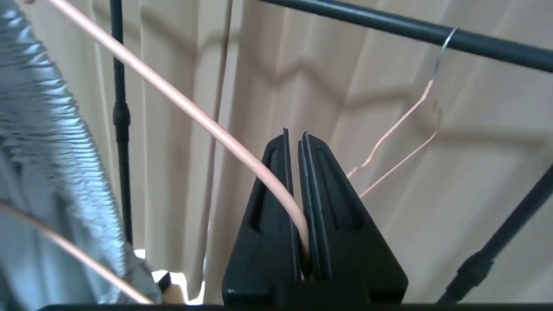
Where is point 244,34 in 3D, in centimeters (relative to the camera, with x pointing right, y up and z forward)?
(-6.4, 26.0, 60.2)

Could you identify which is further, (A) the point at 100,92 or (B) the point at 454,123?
(A) the point at 100,92

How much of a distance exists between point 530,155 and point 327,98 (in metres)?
0.41

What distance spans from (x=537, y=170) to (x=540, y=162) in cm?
1.8

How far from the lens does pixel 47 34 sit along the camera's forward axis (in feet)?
2.50

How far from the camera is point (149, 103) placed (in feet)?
2.54

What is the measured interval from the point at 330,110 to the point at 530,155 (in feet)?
1.28

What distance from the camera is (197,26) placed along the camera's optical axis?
61.5cm

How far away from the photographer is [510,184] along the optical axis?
0.57 metres

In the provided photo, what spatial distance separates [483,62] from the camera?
490 millimetres

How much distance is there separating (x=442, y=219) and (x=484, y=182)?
0.419 feet

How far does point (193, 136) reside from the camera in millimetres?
749

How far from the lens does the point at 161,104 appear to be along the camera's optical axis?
74.3 centimetres

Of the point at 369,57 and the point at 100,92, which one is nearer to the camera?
the point at 369,57

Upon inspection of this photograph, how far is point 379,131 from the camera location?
2.030 ft

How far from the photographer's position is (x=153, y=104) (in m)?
0.76

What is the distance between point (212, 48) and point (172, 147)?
12.10 inches

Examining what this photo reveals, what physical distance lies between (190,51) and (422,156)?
573 mm

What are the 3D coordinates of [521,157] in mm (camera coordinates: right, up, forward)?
(483, -3, 542)

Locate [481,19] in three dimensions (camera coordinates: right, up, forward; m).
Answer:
(0.342, 0.225, 0.457)
